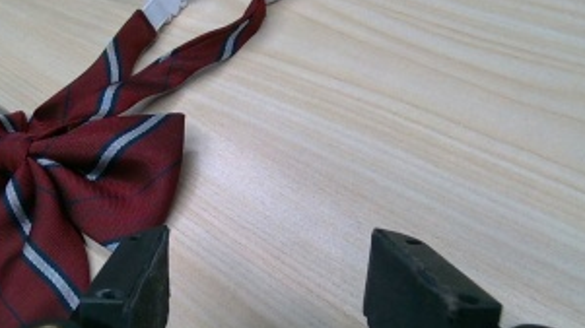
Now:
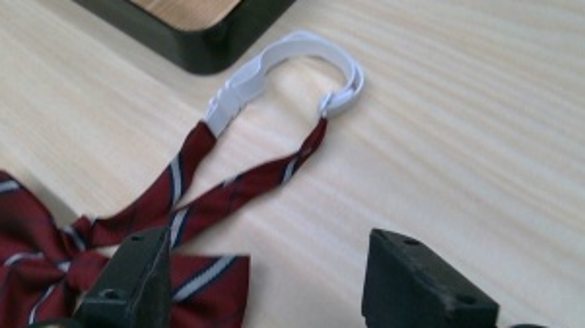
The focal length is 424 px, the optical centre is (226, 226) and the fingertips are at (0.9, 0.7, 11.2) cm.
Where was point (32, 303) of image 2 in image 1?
out of view
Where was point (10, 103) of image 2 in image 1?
out of view
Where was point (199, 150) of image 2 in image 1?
[137, 39]
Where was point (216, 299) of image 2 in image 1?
[147, 154]
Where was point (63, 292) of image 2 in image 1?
out of view
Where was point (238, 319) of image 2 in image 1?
[173, 174]
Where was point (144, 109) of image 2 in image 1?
[88, 22]
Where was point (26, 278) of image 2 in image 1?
out of view
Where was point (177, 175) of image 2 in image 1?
[113, 60]
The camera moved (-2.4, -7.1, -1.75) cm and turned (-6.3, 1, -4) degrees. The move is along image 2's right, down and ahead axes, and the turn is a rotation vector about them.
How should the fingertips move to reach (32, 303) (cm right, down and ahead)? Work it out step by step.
Same point in image 1: out of view, so can't triangulate
Estimated depth ≈ 17.8 cm
Right of the camera = (x − centre x) × depth / focal length = (32 − 226) × 17.8 / 424 = -8.1 cm
Down from the camera = (y − centre y) × depth / focal length = (303 − 226) × 17.8 / 424 = 3.2 cm
Offset = (right, down, depth) − fingertips = (-8.1, 3.2, 17.8) − (0.9, 0.7, 11.2) = (-9.0, 2.5, 6.6) cm
Between the fingers? no
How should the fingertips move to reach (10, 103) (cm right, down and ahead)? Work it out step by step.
Same point in image 1: out of view, so can't triangulate
Estimated depth ≈ 22.8 cm
Right of the camera = (x − centre x) × depth / focal length = (10 − 226) × 22.8 / 424 = -11.6 cm
Down from the camera = (y − centre y) × depth / focal length = (103 − 226) × 22.8 / 424 = -6.6 cm
Offset = (right, down, depth) − fingertips = (-11.6, -6.6, 22.8) − (0.9, 0.7, 11.2) = (-12.5, -7.3, 11.6) cm
Between the fingers? no
